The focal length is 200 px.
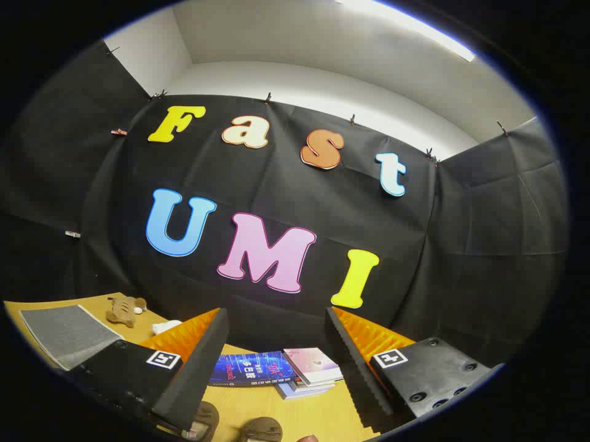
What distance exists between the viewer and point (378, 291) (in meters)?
0.846

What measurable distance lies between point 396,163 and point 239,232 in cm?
90.8

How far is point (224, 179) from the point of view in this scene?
0.861m

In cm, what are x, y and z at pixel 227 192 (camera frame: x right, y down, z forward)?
(-29.6, -14.8, 85.2)

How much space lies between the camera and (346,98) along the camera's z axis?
1.165m

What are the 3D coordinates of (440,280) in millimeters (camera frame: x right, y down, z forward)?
(728, 320, 761)

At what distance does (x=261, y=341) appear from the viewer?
738 mm

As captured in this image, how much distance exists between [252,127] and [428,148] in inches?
46.54

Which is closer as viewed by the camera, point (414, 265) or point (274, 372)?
point (274, 372)

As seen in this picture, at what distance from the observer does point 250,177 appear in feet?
2.872

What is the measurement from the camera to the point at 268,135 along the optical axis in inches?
36.46

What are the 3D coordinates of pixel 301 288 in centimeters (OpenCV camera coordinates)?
(3.1, 32.8, 80.7)

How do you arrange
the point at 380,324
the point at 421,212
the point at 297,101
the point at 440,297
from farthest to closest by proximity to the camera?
the point at 297,101
the point at 421,212
the point at 380,324
the point at 440,297

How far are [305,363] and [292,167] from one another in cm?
90.9

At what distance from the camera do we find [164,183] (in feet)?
2.729

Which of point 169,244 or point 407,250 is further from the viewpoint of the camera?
point 407,250

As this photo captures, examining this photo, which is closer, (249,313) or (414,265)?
(249,313)

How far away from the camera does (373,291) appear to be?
843 mm

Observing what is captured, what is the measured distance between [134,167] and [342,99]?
142.8cm

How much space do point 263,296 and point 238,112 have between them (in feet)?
3.598

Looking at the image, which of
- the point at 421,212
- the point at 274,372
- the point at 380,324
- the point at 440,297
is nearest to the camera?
the point at 274,372

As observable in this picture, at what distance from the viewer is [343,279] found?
2.735ft

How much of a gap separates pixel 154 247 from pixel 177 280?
0.700 ft
